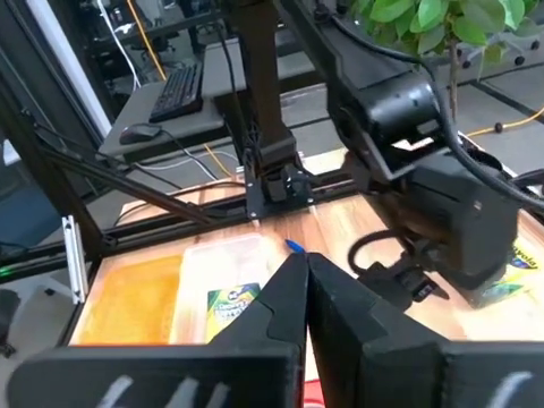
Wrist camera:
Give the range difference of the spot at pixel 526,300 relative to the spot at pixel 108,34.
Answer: Around -2.95 metres, I think.
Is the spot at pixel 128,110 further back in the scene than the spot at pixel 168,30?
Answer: no
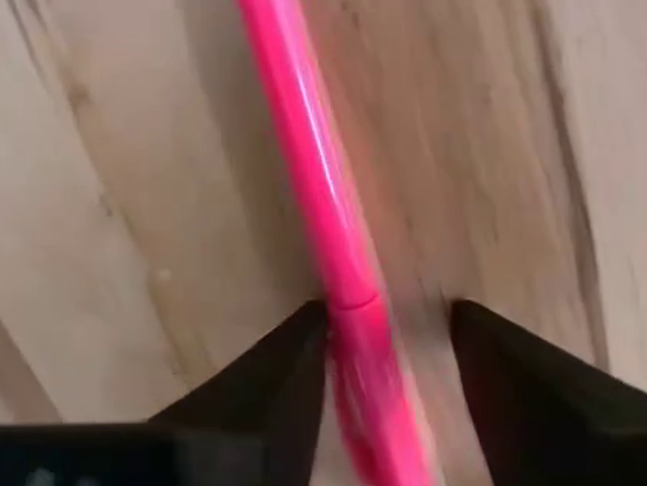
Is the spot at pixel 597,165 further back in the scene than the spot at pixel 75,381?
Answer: no
